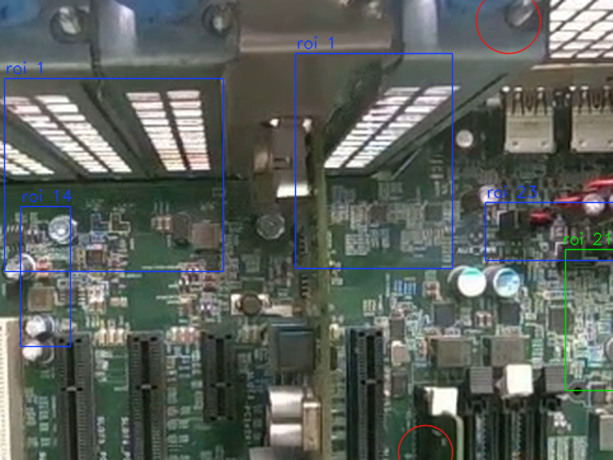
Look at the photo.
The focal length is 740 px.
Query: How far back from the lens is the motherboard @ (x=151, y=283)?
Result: 0.206 m
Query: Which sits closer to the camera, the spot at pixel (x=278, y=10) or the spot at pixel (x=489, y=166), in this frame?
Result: The spot at pixel (x=278, y=10)
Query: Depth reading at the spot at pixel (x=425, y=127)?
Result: 0.152 m
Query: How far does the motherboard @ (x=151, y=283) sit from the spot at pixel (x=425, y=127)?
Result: 0.094 m
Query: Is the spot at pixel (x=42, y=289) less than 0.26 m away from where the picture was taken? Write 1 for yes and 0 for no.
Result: 1
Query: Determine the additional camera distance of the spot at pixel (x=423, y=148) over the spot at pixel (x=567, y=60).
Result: 0.032 m
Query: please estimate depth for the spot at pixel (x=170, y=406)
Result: 0.203 m
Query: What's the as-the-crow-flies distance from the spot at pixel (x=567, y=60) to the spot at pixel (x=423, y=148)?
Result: 0.046 m
